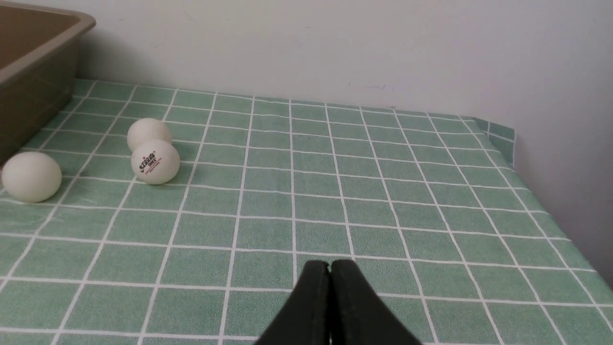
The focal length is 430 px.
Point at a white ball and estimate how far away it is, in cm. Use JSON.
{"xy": [30, 171], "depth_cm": 33.0}
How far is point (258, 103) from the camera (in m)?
0.552
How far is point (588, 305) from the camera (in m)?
0.337
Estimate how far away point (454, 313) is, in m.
0.311
